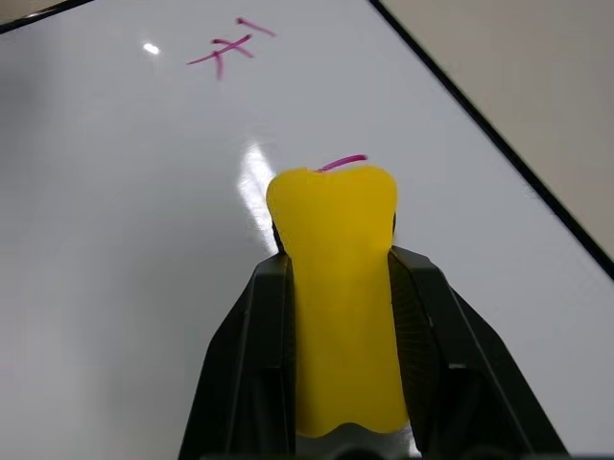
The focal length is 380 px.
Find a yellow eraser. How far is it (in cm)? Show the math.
Pixel: (338, 288)
Edge pixels: (331, 172), (343, 424)
Size in pixels = √((343 − 331)² + (424 − 172)²) = 252 px
Actual size ≈ 6.2 cm
Depth = focal length × actual size / size in pixels = 380 × 6.2 / 252 = 9.3 cm
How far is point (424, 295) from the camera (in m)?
0.071
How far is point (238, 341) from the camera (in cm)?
6.6
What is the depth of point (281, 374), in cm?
6.1
